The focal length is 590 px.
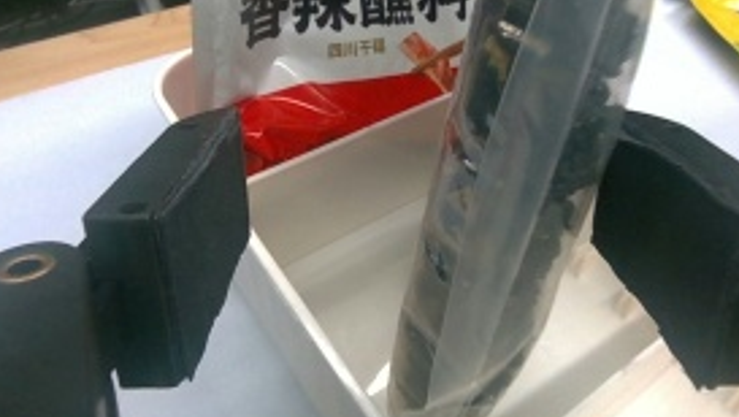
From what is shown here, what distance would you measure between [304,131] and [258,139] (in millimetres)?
18

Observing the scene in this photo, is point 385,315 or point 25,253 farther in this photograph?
point 385,315

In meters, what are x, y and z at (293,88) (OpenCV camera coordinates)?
(-0.029, -0.046, 0.225)

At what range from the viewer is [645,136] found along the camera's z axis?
0.09 meters

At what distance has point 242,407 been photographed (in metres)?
0.22

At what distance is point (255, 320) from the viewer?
0.24m

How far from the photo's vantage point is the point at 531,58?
75mm

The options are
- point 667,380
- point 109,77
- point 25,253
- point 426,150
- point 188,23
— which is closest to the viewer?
point 25,253

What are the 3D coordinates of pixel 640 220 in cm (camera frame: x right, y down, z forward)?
(4.3, 0.2, 9.2)

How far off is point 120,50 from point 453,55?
10.57 inches

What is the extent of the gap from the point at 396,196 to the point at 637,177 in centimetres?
18.1

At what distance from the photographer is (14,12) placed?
62.37 inches

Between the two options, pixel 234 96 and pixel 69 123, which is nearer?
pixel 234 96

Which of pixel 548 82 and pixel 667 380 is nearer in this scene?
pixel 548 82

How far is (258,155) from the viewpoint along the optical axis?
0.22m

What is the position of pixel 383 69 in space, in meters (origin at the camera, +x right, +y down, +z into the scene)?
(0.006, -0.059, 0.244)

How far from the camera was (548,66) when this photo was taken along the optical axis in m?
0.07

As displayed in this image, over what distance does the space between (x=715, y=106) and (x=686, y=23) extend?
0.10 m

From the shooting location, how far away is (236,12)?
192 millimetres

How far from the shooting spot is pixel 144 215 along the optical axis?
7.4cm

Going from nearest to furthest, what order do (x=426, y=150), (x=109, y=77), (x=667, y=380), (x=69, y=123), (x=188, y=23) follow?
1. (x=667, y=380)
2. (x=426, y=150)
3. (x=69, y=123)
4. (x=109, y=77)
5. (x=188, y=23)

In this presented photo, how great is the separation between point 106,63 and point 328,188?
251 mm

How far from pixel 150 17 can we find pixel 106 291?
0.43m
